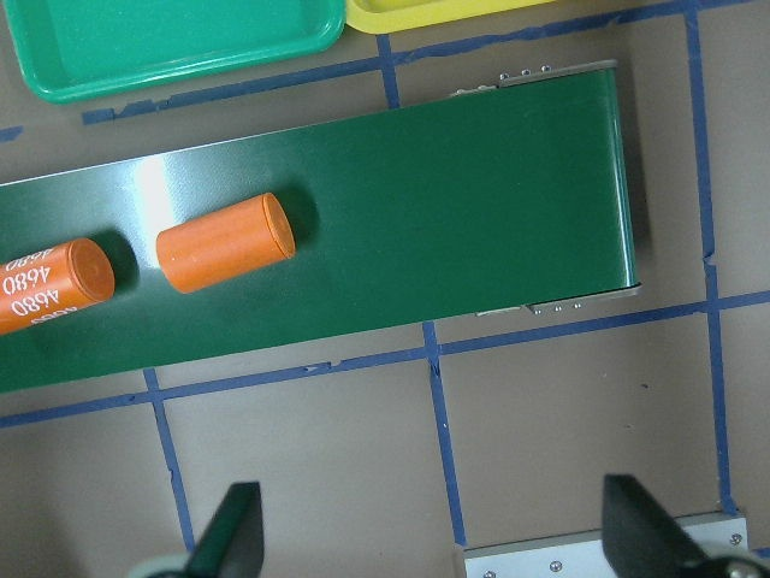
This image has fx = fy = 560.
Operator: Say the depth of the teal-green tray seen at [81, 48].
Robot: 17.3 in
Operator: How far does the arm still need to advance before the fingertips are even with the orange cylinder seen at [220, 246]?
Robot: 8.4 in
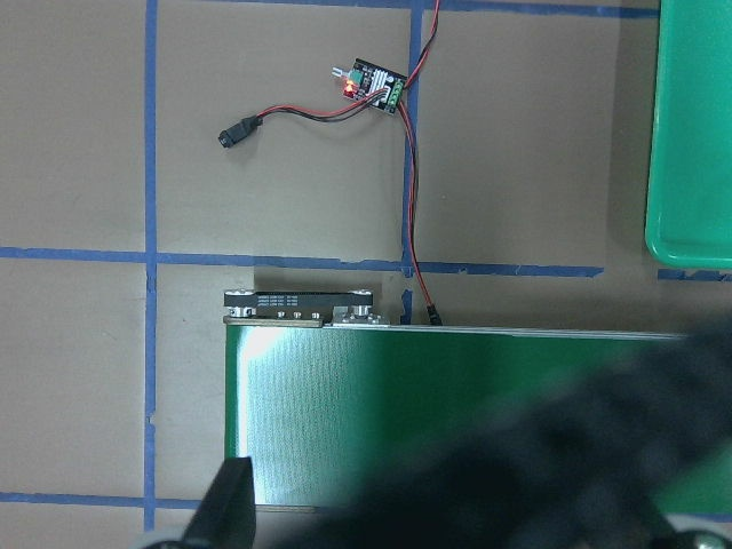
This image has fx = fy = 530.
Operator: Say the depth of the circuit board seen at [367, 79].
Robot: 18.8 in
